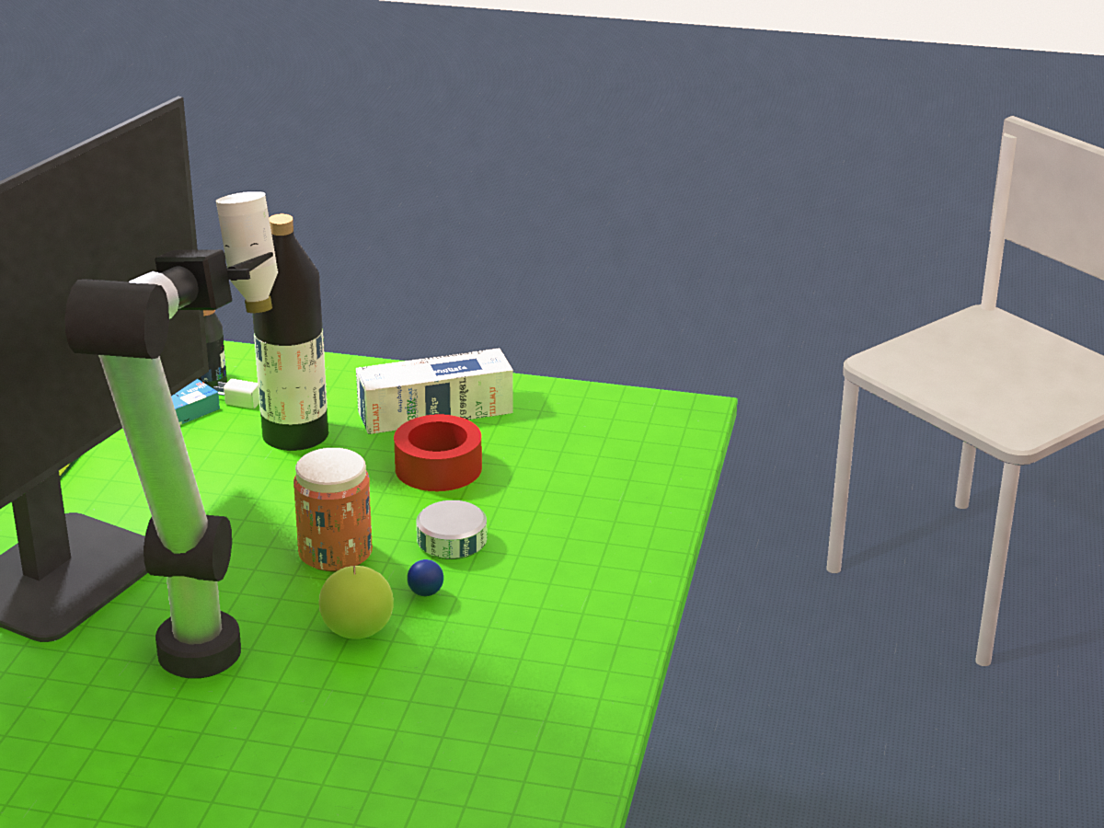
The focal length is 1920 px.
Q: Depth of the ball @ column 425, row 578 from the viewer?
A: ~2.20 meters
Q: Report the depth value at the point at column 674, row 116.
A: ~5.91 meters
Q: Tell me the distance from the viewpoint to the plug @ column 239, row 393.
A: ~2.59 meters
